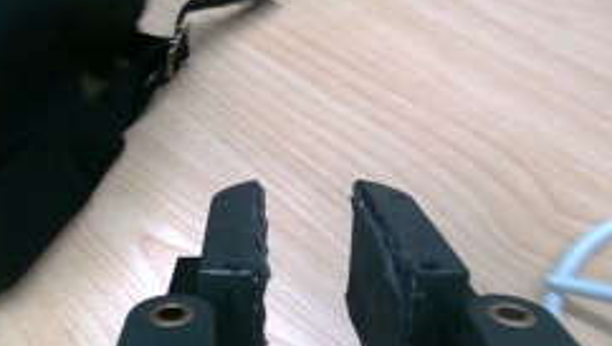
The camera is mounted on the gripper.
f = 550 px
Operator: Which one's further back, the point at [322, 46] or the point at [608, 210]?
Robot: point at [322, 46]
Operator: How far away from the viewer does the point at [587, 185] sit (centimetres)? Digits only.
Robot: 22.2
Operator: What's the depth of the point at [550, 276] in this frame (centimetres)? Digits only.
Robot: 18.5
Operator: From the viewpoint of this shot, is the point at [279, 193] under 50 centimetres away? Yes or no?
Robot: Yes
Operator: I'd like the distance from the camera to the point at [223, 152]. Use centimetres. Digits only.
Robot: 23.1
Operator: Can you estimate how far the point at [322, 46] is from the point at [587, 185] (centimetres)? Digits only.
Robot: 13.5
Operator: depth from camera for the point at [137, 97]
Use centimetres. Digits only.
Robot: 24.2
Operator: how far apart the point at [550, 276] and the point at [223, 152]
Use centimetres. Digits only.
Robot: 13.0
